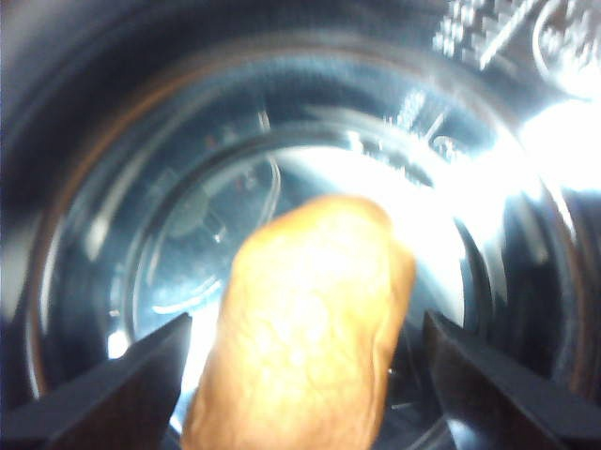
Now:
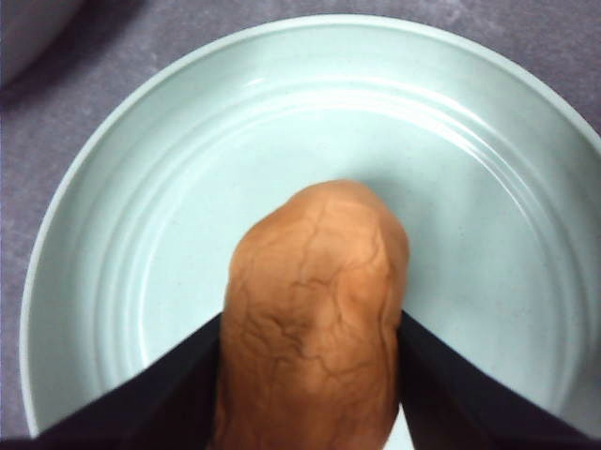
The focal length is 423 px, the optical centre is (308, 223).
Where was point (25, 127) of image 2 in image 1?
out of view
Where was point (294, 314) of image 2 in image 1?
moved
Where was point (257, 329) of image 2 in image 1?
moved
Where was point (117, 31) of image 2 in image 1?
out of view
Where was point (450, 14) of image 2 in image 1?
out of view
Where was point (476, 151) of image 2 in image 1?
out of view
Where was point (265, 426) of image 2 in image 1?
moved
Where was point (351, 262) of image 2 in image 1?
moved
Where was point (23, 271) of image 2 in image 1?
out of view
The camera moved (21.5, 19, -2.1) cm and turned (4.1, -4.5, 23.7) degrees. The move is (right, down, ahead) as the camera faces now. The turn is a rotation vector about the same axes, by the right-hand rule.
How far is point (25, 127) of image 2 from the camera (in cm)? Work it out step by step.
Match in image 1: out of view, so can't triangulate
Depth by eye ≈ 18.7 cm
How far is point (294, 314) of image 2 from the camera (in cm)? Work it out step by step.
Match in image 1: it moved, so can't triangulate
Depth by eye ≈ 9.8 cm
